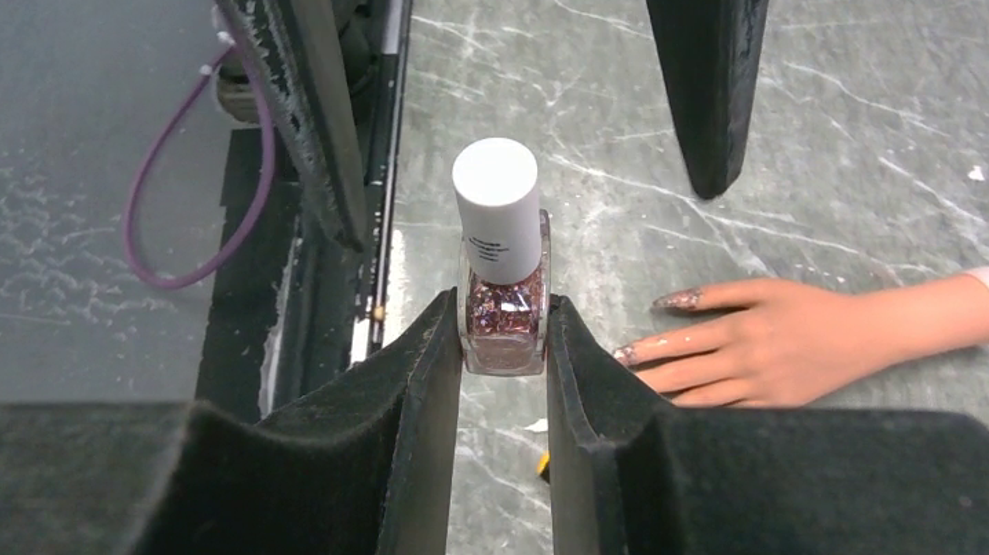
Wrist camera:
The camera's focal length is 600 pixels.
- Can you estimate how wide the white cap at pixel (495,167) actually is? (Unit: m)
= 0.014
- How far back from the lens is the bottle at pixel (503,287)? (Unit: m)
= 0.126
